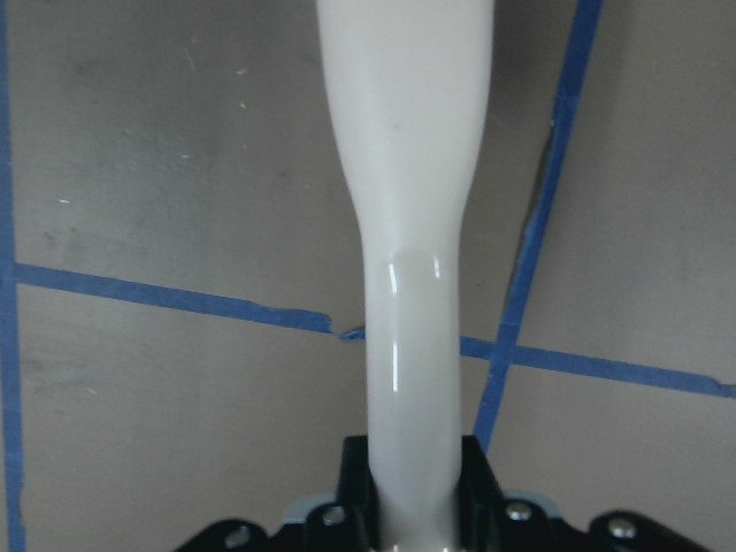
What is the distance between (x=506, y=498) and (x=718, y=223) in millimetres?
185

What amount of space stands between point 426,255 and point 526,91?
130 mm

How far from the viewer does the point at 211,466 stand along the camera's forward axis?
27.9 centimetres

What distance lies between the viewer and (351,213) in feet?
0.779

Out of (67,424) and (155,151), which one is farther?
(67,424)

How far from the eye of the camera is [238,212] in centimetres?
23.9

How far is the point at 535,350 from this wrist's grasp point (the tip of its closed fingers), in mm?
119

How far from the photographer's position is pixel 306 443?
27.4 centimetres

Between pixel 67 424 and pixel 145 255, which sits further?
pixel 67 424

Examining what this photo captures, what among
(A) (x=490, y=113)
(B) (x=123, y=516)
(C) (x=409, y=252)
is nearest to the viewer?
(C) (x=409, y=252)

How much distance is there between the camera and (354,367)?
0.261 metres

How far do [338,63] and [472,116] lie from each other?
0.104 feet

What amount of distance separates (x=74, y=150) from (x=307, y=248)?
11.0 centimetres

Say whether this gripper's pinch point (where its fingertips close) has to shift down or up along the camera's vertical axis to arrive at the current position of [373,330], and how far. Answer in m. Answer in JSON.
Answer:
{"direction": "up", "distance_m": 0.045}

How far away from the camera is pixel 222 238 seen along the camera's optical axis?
0.243m

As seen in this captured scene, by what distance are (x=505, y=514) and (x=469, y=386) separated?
15.1 cm

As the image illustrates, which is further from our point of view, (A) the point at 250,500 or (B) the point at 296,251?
(A) the point at 250,500

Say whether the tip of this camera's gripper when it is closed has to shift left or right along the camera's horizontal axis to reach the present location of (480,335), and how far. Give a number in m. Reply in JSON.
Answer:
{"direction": "right", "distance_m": 0.040}

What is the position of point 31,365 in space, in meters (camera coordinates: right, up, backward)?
(-0.167, -0.043, -0.263)

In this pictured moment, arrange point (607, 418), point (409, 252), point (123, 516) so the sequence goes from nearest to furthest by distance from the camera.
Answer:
1. point (409, 252)
2. point (607, 418)
3. point (123, 516)

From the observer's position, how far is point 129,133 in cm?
22.9

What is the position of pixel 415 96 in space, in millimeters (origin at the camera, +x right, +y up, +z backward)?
(10, 39, -114)

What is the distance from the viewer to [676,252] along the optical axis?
240mm

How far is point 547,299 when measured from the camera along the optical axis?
0.248 meters

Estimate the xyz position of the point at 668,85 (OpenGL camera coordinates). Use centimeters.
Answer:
(12.3, 7.9, -21.8)

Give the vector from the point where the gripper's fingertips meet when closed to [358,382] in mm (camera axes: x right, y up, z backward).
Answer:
(-18, 6, -103)

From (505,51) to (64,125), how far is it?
18.7 cm
